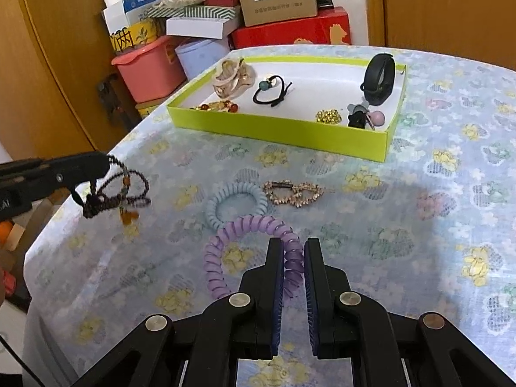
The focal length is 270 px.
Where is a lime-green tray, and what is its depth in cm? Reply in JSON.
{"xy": [293, 137], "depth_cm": 25.5}
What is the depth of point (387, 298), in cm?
14.7
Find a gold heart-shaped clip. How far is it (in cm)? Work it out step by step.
Pixel: (293, 194)
Edge pixels: (264, 191), (319, 197)
Size in pixels = sqrt((319 - 264)^2 + (197 - 191)^2) = 55 px
Real size: about 4.7 cm
Distance = focal length * real size / size in pixels = 270 * 4.7 / 55 = 23.1 cm
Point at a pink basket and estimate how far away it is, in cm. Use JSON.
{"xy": [148, 69], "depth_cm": 78.0}
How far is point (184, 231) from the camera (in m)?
0.21
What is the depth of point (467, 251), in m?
0.15
